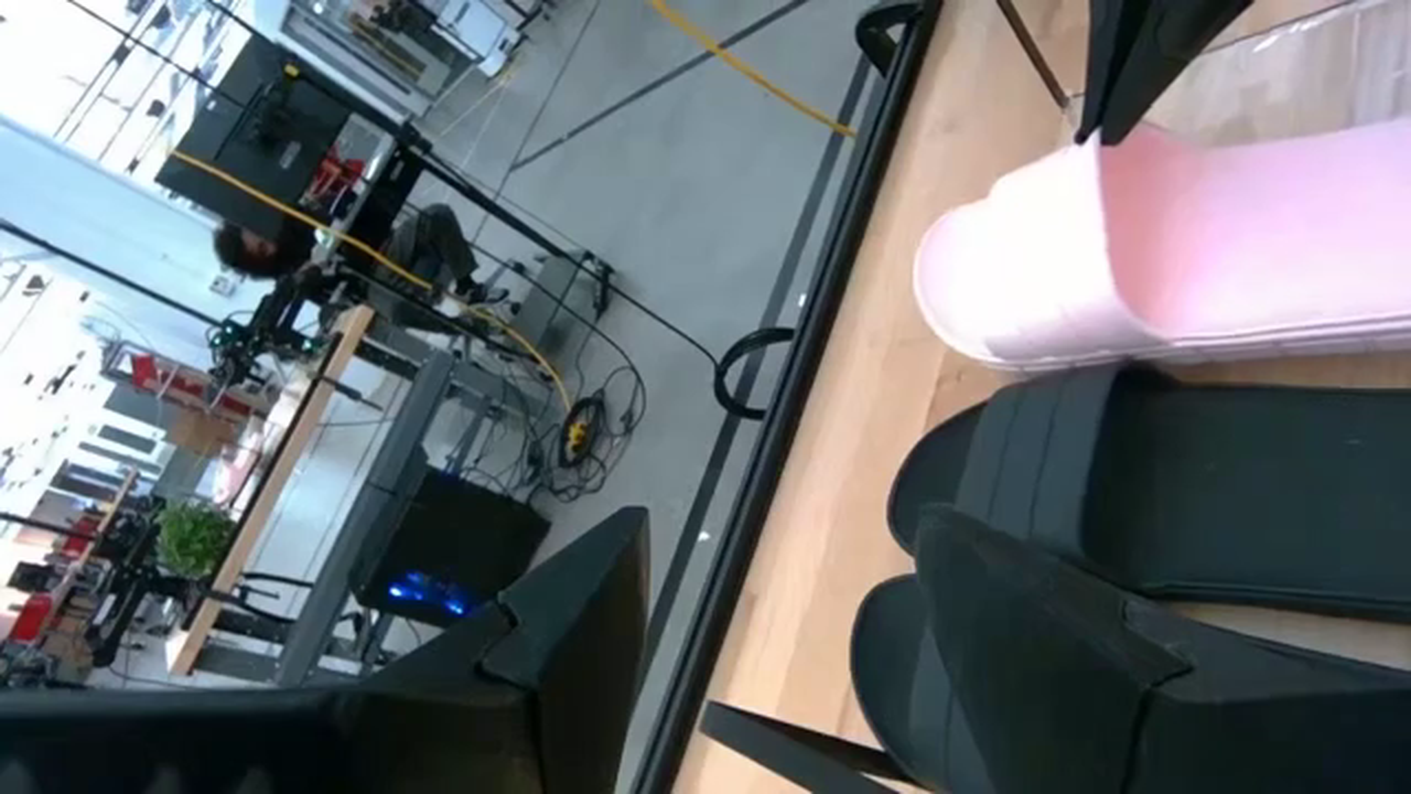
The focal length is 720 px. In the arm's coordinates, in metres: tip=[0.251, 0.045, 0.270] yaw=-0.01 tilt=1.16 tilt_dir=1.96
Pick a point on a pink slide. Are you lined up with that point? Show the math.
Pink slide: pixel (1154, 245)
Going straight down, the gripper lands at: (1223, 786)
Gap right in the picture ≈ 0.068 m (measured parallel to the ground, though from here the point appears left of the landing spot)
Gap up in the picture ≈ 0.204 m
Picture right, in the arm's axes = (cos(yaw), sin(yaw)) = (cos(-0.01), sin(-0.01)) = (1.000, -0.010)
Picture up, in the arm's axes = (-sin(yaw), cos(yaw)) = (0.010, 1.000)
Move = gap right × picture right + gap up × picture up = 0.068 × (1.000, -0.010) + 0.204 × (0.010, 1.000) = (0.070, 0.203) m
Goal = tip + move = (0.251, 0.045) + (0.070, 0.203) = (0.321, 0.248) m
Length of the move = √(0.070² + 0.203²) = 0.215 m
Lined up (within 0.02 m)? 0.215 ≥ 0.02, so no
